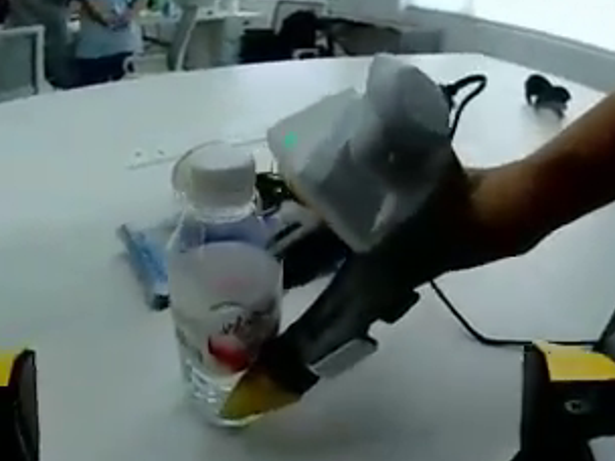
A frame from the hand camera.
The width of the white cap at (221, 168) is 29 mm.
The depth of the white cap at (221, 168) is 181 mm.
